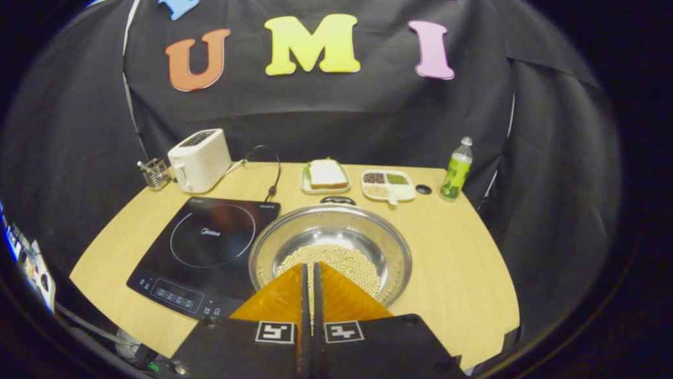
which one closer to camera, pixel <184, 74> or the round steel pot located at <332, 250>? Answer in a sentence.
Between pixel <184, 74> and the round steel pot located at <332, 250>, the one more in the foreground is the round steel pot located at <332, 250>.
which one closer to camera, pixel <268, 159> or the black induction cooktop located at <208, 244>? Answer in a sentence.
Between pixel <268, 159> and the black induction cooktop located at <208, 244>, the one more in the foreground is the black induction cooktop located at <208, 244>.
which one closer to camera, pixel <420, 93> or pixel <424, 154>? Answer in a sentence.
Between pixel <420, 93> and pixel <424, 154>, the one more in the foreground is pixel <420, 93>.
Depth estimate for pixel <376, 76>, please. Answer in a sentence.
From where the picture was taken, pixel <376, 76> is about 27.0 inches away.
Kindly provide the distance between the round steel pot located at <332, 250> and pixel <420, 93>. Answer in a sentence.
Going straight from the round steel pot located at <332, 250> to pixel <420, 93> covers 28.9 inches.
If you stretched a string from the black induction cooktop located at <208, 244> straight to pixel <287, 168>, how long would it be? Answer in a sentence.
The Euclidean distance from the black induction cooktop located at <208, 244> to pixel <287, 168> measures 17.6 inches.
